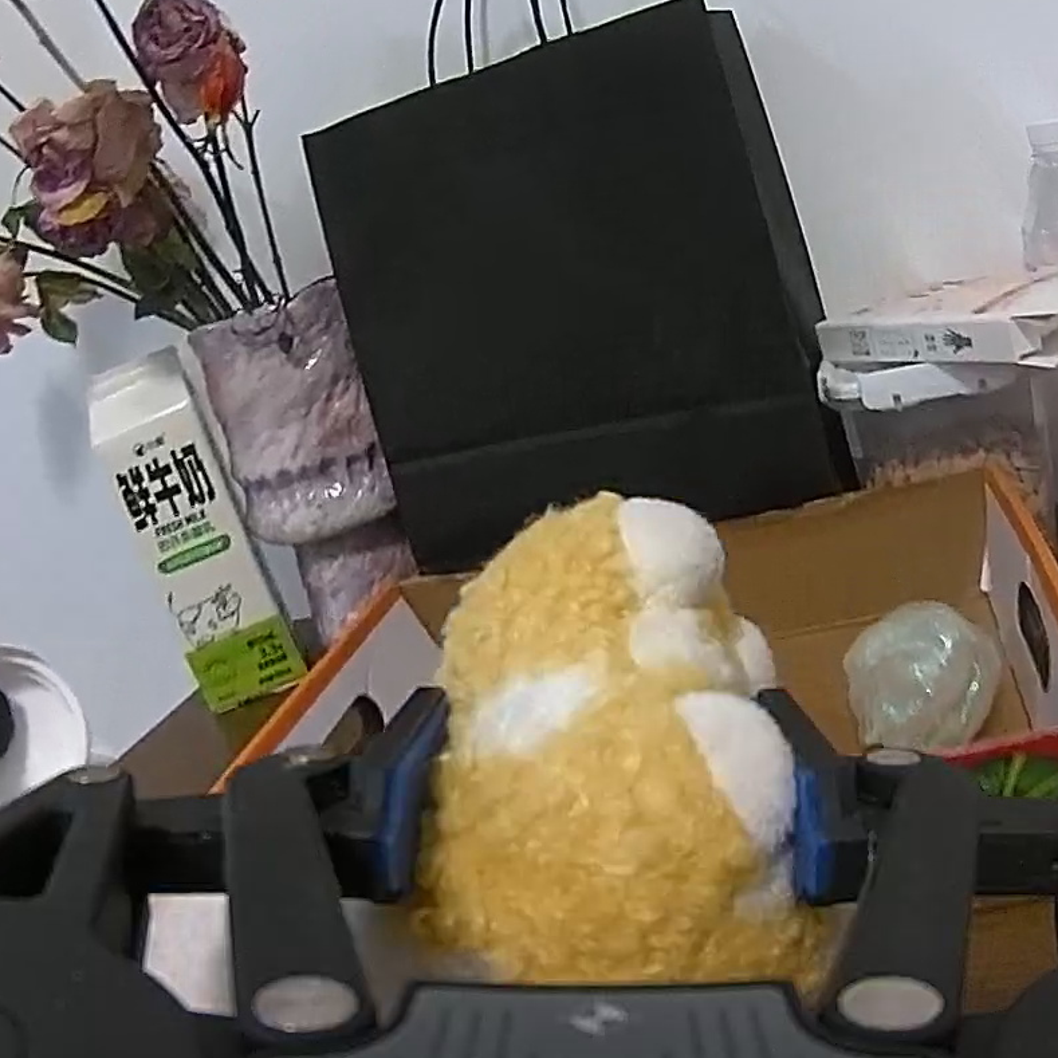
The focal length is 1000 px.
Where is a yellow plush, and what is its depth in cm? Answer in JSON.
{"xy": [610, 825], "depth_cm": 9.6}
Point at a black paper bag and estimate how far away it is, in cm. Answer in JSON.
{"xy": [573, 268], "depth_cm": 49.9}
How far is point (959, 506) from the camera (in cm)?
46.7
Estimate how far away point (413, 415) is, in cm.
55.9
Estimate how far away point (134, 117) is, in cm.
46.6
